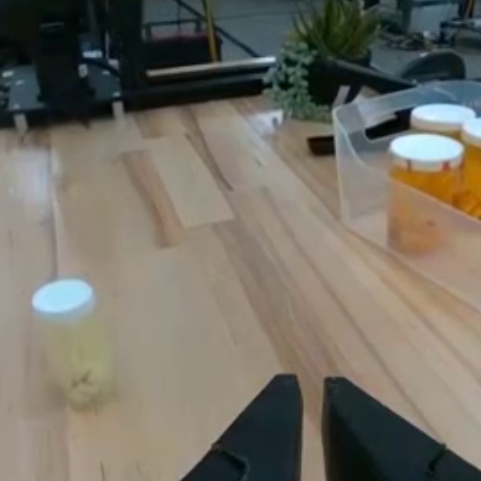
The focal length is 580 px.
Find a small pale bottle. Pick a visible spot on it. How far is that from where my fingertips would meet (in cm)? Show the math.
Where the fingertips would meet: pixel (317, 396), depth ~ 10.9 cm
Small pale bottle: pixel (69, 314), depth ~ 26.2 cm
Ahead = object depth - fingertip depth = 26.2 - 10.9 = 15.3 cm
Right of the fingertips ~ -9.7 cm
Down from the fingertips ~ -1.1 cm
Distance = sqrt(ahead**2 + right**2 + down**2) = sqrt(15.3**2 + (-9.7)**2 + (-1.1)**2) = 18.1 cm
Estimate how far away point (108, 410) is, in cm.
29.3
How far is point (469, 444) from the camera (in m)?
0.268
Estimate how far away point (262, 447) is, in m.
0.075
